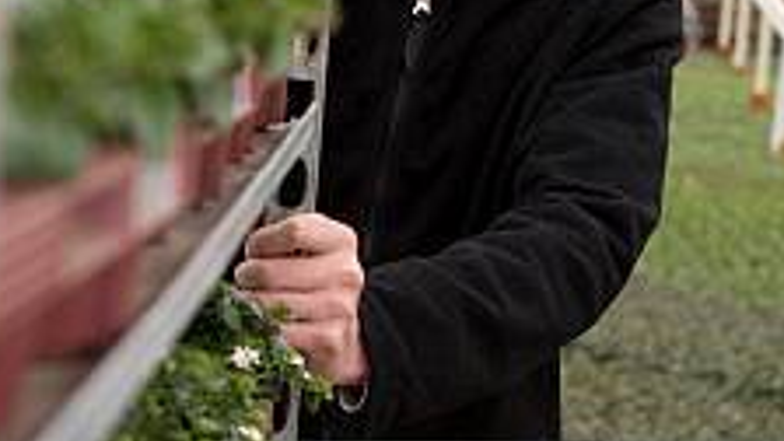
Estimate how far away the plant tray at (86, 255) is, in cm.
100.5
